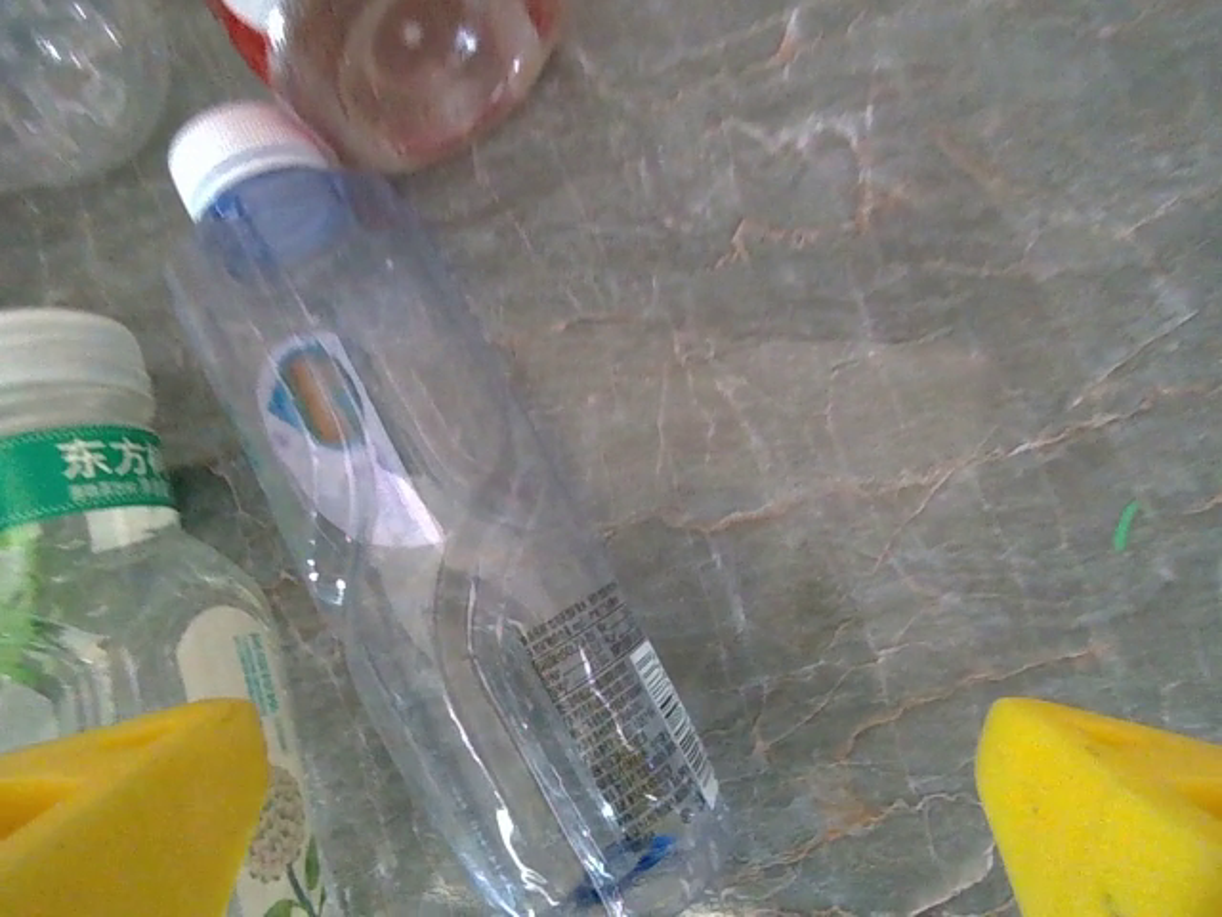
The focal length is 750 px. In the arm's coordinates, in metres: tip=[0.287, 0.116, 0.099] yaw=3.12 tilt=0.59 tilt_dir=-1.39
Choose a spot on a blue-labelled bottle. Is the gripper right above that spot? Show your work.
Blue-labelled bottle: at (520, 696)
Spot straight below the gripper: (656, 663)
Error right in the image ≈ -0.025 m
Error up in the image ≈ -0.005 m
Image right, in the arm's axes = (cos(yaw), sin(yaw)) = (cos(3.12), sin(3.12)) = (-1.000, 0.022)
Image up, in the arm's axes = (-sin(yaw), cos(yaw)) = (-0.022, -1.000)
Move = error right * image right + error up * image up = -0.025 * (-1.000, 0.022) + (-0.005) * (-0.022, -1.000) = (0.025, 0.004) m
Goal = tip + move = (0.287, 0.116) + (0.025, 0.004) = (0.312, 0.120) m
Length of the move = sqrt(0.025^2 + 0.004^2) = 0.025 m
Lined up (within 0.02 m)? 0.025 >= 0.02, so no
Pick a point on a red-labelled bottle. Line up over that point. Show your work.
Red-labelled bottle: at (401, 81)
Spot straight below the gripper: (656, 663)
Error right in the image ≈ -0.056 m
Error up in the image ≈ 0.126 m
Image right, in the arm's axes = (cos(yaw), sin(yaw)) = (cos(3.12), sin(3.12)) = (-1.000, 0.022)
Image up, in the arm's axes = (-sin(yaw), cos(yaw)) = (-0.022, -1.000)
Move = error right * image right + error up * image up = -0.056 * (-1.000, 0.022) + 0.126 * (-0.022, -1.000) = (0.053, -0.127) m
Goal = tip + move = (0.287, 0.116) + (0.053, -0.127) = (0.340, -0.011) m
Length of the move = sqrt(0.053^2 + (-0.127)^2) = 0.138 m
Lined up already (within 0.02 m)? 0.138 >= 0.02, so no
